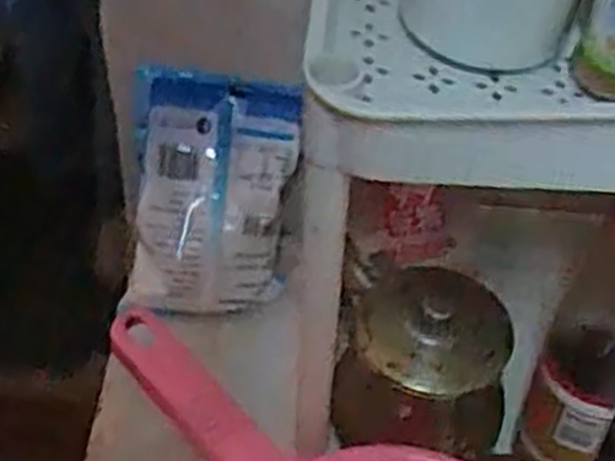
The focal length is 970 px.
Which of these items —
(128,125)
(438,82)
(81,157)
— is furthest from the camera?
(81,157)

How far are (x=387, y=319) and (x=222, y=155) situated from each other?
16.8cm

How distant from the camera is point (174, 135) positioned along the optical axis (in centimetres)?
61.8

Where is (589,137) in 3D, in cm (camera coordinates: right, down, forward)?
(9.8, -3.2, 33.8)

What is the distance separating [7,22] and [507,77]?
1.38 m

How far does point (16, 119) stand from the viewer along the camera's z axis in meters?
1.74

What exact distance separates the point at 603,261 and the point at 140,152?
289 millimetres

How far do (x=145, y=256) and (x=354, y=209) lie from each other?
13.9cm

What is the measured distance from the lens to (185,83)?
59.8cm

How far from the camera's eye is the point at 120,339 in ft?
1.66

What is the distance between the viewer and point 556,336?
1.726 feet

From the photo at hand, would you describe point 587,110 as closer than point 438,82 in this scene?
Yes

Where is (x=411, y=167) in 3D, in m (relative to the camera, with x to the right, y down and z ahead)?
(0.038, -0.023, 0.354)

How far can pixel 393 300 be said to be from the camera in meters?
0.51

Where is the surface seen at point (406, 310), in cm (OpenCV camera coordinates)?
(5.1, 4.1, 50.4)

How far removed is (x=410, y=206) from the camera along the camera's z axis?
637 millimetres

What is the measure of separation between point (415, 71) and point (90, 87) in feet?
4.04

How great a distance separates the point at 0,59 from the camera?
5.540ft

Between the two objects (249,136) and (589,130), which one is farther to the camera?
(249,136)

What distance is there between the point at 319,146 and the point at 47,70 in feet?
4.50

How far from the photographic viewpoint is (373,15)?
43.0 centimetres

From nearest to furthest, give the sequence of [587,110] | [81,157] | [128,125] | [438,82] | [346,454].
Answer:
[587,110]
[438,82]
[346,454]
[128,125]
[81,157]
